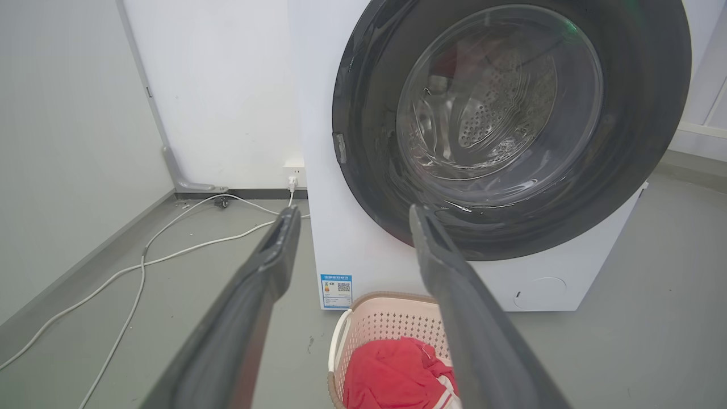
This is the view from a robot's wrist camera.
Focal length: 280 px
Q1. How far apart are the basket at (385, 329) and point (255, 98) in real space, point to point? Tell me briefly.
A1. Around 0.909 metres, point to point.

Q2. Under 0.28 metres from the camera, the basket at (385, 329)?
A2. No.

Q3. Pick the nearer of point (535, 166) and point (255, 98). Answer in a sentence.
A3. It's point (535, 166).

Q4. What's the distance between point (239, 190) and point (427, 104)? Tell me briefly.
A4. Around 1.049 metres, point to point.

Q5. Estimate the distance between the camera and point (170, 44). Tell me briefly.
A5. Roughly 0.963 metres.

